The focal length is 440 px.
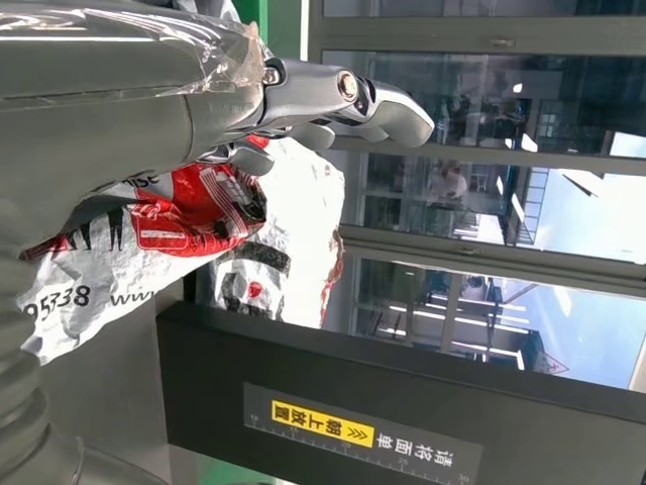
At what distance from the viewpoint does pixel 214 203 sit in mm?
199

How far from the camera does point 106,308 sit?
153 millimetres

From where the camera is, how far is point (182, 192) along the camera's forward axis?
0.195 metres

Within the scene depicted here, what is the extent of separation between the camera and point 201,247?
17.7 cm

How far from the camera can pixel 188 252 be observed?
174 mm

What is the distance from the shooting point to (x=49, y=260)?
14.2 cm

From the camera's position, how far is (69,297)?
150mm
